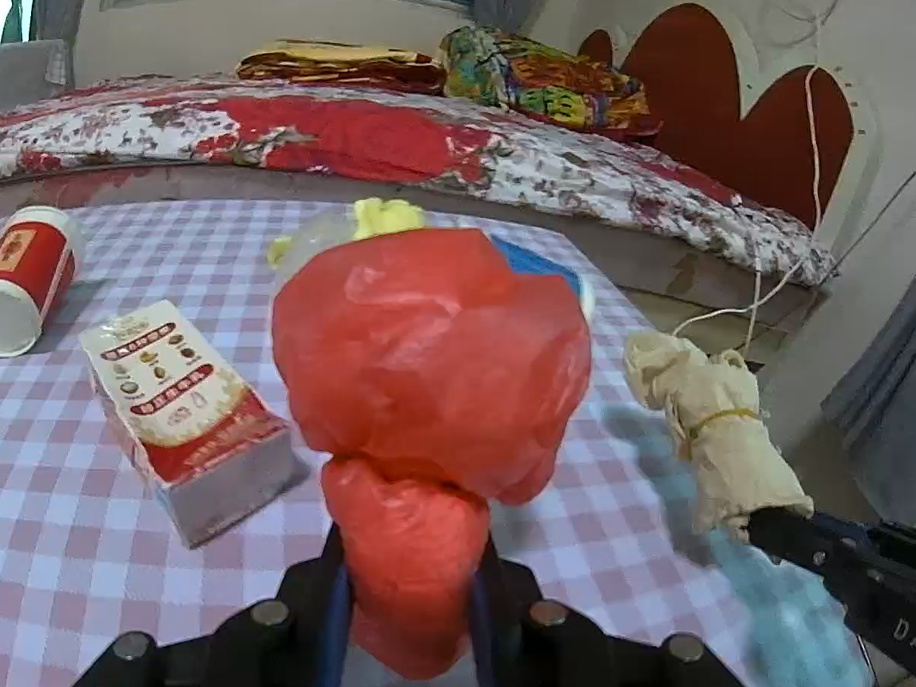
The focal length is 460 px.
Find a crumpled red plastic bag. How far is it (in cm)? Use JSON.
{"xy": [431, 353], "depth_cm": 8.4}
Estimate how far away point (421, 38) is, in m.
1.53
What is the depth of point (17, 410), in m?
0.18
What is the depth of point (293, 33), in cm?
141.6
